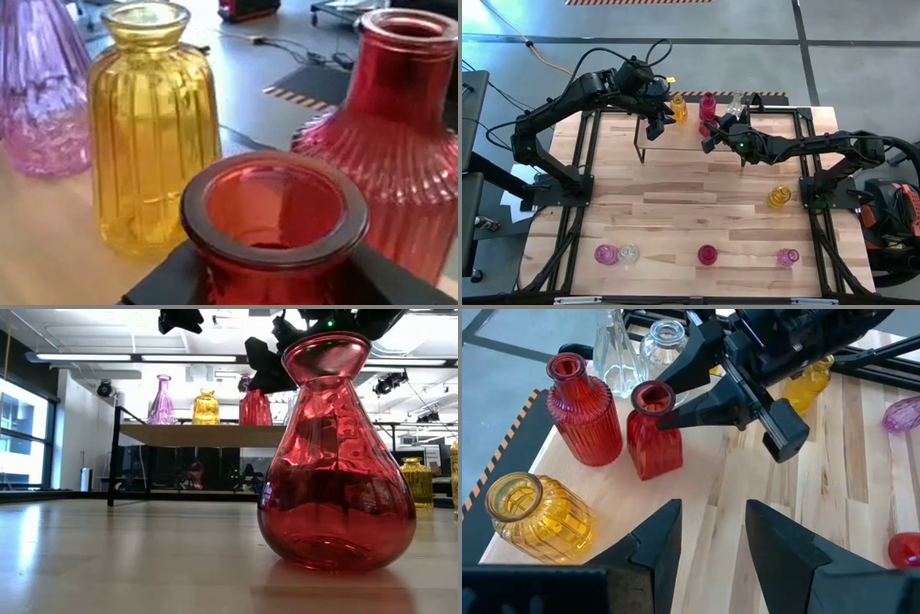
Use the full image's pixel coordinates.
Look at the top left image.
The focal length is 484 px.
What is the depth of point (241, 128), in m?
2.35
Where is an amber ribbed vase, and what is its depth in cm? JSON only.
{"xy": [149, 131], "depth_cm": 19.5}
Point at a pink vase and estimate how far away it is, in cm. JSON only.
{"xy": [30, 57], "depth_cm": 26.0}
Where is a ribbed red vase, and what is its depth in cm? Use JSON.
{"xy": [403, 131], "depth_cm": 13.5}
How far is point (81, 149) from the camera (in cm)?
28.7
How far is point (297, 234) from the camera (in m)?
0.11
